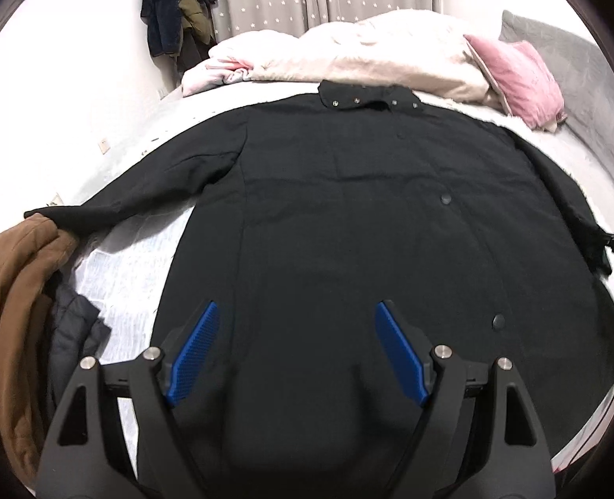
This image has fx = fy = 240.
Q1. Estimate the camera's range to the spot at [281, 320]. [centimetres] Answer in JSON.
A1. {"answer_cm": 18.7}

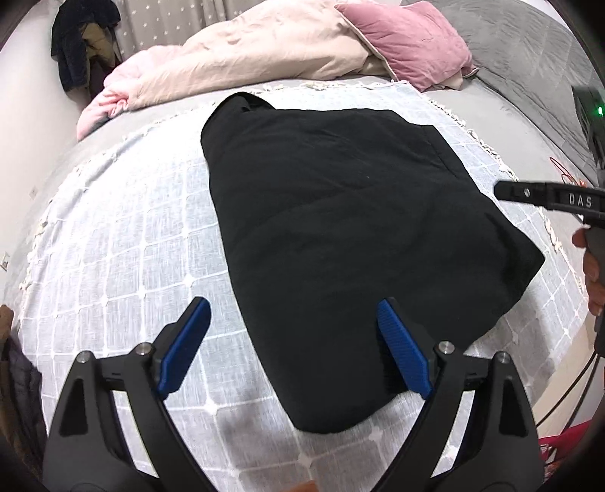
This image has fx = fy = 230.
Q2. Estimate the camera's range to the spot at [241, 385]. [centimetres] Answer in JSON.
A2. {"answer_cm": 17.5}

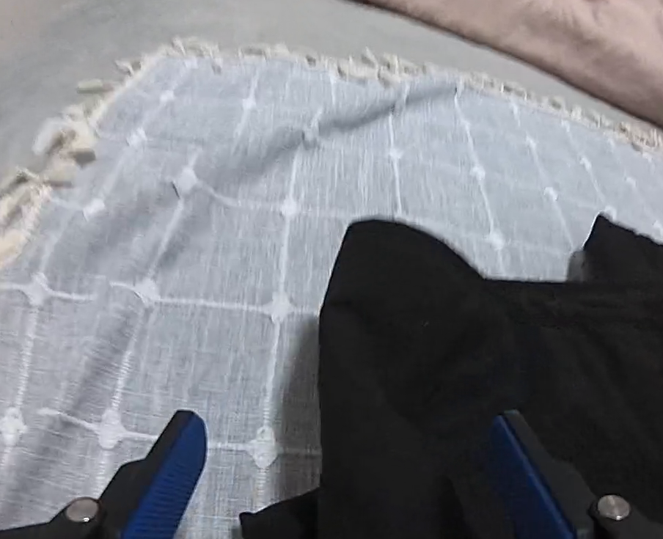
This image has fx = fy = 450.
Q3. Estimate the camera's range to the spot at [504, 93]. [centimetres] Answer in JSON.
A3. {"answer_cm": 43.5}

